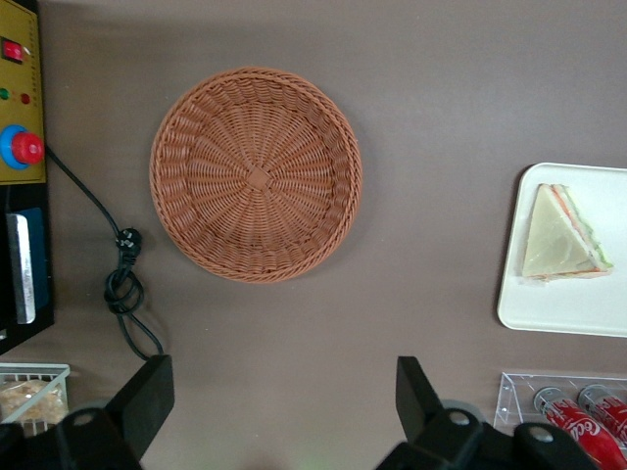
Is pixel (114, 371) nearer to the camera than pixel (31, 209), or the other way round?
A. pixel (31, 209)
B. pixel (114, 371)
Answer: A.
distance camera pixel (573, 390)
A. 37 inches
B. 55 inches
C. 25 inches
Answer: C.
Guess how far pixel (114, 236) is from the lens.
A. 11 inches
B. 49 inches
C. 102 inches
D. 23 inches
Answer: D.
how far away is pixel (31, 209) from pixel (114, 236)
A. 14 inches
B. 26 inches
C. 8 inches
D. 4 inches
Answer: D.
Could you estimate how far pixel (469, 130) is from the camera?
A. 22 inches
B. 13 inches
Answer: A.
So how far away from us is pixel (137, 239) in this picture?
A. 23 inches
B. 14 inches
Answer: A.
